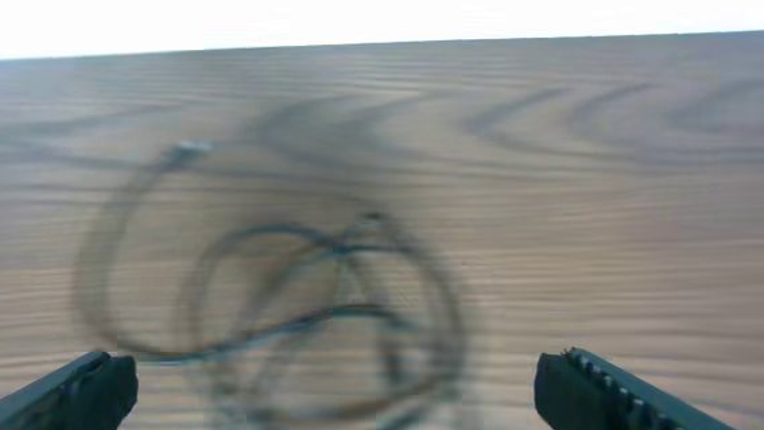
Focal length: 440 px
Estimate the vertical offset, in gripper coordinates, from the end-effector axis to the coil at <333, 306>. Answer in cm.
down: 13.6

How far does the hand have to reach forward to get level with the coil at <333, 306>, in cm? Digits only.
18.7

